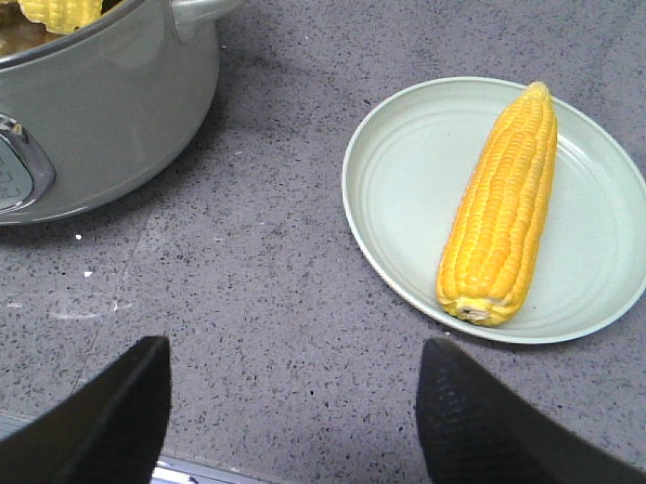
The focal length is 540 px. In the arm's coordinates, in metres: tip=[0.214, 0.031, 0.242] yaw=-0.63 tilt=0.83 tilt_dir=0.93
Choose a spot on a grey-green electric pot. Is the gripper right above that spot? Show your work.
Grey-green electric pot: at (93, 118)
Going straight down, the gripper lands at: (285, 452)
Offset right in the picture ≈ -0.100 m
Offset up in the picture ≈ 0.147 m
Picture right, in the arm's axes = (cos(yaw), sin(yaw)) = (cos(-0.63), sin(-0.63)) = (0.808, -0.589)
Picture up, in the arm's axes = (-sin(yaw), cos(yaw)) = (0.589, 0.808)
Move = offset right * picture right + offset up * picture up = -0.100 * (0.808, -0.589) + 0.147 * (0.589, 0.808) = (0.006, 0.178) m
New position = tip + move = (0.214, 0.031) + (0.006, 0.178) = (0.220, 0.209) m
Length of the move = sqrt(0.006^2 + 0.178^2) = 0.178 m
Lined up (within 0.02 m)? 0.178 >= 0.02, so no
